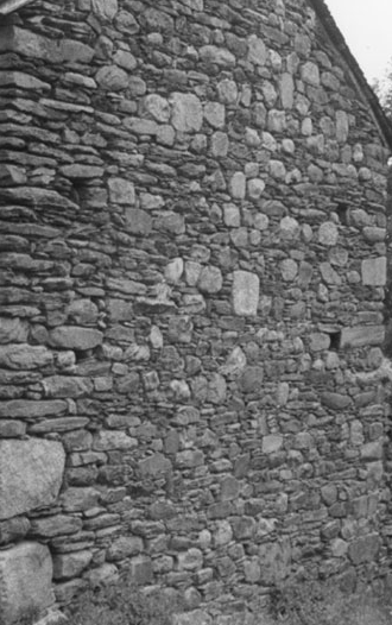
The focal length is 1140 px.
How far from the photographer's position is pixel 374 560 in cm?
1134

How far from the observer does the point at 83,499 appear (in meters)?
7.95

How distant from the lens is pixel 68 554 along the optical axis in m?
7.81

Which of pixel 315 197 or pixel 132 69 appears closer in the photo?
pixel 132 69

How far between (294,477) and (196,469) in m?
1.47

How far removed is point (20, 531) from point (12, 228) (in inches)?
77.0

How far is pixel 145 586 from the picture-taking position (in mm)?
8465

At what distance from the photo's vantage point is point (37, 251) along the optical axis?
7617 millimetres

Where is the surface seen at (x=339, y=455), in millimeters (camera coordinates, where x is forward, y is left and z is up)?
(10832, -1336, -1327)

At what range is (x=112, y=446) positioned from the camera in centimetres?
819

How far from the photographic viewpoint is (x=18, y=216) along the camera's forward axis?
24.6 feet

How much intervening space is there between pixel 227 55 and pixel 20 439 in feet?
12.3

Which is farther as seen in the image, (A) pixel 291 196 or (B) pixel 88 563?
(A) pixel 291 196

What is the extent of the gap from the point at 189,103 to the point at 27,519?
344 centimetres

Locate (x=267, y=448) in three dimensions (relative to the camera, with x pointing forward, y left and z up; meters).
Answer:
(9.85, -0.61, -1.15)

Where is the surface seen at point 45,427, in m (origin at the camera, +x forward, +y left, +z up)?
(7.66, 1.00, -0.76)

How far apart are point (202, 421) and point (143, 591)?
1.40 metres

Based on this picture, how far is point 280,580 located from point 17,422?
3.50m

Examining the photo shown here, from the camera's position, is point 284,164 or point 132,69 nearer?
point 132,69

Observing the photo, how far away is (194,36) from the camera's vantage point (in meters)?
8.98

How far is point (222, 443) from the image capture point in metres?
9.30
